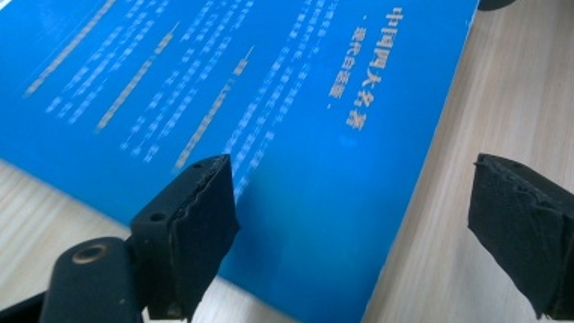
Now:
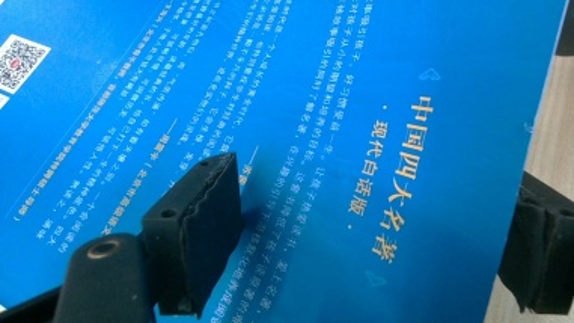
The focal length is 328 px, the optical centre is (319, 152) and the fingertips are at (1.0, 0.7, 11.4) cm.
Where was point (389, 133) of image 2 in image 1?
[366, 36]
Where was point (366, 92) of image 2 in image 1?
[350, 6]
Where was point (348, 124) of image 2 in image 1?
[333, 30]
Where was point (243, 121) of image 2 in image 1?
[240, 26]
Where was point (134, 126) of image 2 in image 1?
[140, 25]
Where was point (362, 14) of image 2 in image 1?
out of view
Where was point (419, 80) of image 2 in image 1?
out of view
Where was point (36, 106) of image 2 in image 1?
[43, 5]
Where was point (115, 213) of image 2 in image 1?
[120, 95]
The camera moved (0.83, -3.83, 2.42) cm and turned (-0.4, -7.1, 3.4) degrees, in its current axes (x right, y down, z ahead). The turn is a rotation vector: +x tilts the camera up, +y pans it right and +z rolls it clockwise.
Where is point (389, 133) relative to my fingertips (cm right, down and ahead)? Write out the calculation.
In image 1: (366, 36)
Lens distortion: small
With the camera's turn undone = (366, 36) rotated by (0.4, 7.1, -3.4) degrees = (401, 27)
Shift in y = 27 - 133 = -106 px
Pixels from centre = 27 - 152 = -125 px
Depth = (focal length * move down - pixels from centre * move ahead) / shift = (328 * (-3.83) - (-125) * 2.42) / (-106) = (-1256.24 - (-302.5)) / (-106) = -953.74 / (-106) = 9.0 cm
Right of the camera = (x - centre x) * depth / focal length = (389 - 319) * 9.0 / 328 = 1.9 cm
Down from the camera = (y - centre y) * depth / focal length = (133 - 152) * 9.0 / 328 = -0.5 cm
From the fingertips = (right, down, depth) - fingertips = (1.9, -0.5, 9.0) - (1.0, 0.7, 11.4) = (0.9, -1.2, -2.4) cm
Would the fingertips close on that exact spot? no
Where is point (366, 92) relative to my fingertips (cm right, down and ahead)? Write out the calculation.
In image 1: (350, 6)
Lens distortion: small
With the camera's turn undone = (350, 6) rotated by (0.4, 7.1, -3.4) degrees = (383, -2)
Shift in y = -2 - 92 = -94 px
Pixels from centre = -2 - 152 = -154 px
Depth = (focal length * move down - pixels from centre * move ahead) / shift = (328 * (-3.83) - (-154) * 2.42) / (-94) = (-1256.24 - (-372.68)) / (-94) = -883.56 / (-94) = 9.4 cm
Right of the camera = (x - centre x) * depth / focal length = (366 - 319) * 9.4 / 328 = 1.3 cm
Down from the camera = (y - centre y) * depth / focal length = (92 - 152) * 9.4 / 328 = -1.7 cm
From the fingertips = (right, down, depth) - fingertips = (1.3, -1.7, 9.4) - (1.0, 0.7, 11.4) = (0.3, -2.4, -2.0) cm
Would the fingertips close on that exact spot? no
